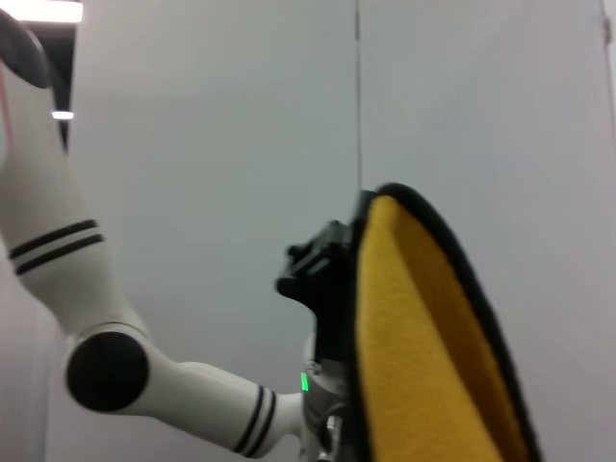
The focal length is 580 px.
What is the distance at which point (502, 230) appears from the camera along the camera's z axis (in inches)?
32.53

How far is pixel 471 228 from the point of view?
32.55 inches

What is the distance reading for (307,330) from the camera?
2.610 feet

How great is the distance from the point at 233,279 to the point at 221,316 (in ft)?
0.171

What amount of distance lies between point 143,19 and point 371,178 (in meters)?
0.416

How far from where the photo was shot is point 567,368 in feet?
2.593

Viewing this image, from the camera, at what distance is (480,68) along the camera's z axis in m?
0.878

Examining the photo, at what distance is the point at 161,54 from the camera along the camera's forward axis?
870mm

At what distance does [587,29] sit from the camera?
0.904 metres

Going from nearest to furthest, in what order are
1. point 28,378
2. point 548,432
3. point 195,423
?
point 195,423 → point 548,432 → point 28,378

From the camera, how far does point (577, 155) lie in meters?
0.852

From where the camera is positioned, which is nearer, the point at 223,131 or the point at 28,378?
the point at 223,131

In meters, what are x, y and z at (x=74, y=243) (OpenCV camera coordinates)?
(-0.195, 0.009, 0.478)

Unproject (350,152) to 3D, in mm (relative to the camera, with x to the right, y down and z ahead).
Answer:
(53, -116, 847)

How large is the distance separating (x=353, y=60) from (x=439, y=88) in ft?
0.440

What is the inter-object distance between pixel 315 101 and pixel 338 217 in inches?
6.99

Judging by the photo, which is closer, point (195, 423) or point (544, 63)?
point (195, 423)

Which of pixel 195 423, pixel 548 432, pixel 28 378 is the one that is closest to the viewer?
pixel 195 423

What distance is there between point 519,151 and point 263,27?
422 mm

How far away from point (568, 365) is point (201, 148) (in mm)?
589

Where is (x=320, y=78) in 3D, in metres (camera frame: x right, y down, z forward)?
(0.009, -0.229, 0.869)

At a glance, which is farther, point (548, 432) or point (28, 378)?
point (28, 378)

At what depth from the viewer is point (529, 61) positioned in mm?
883
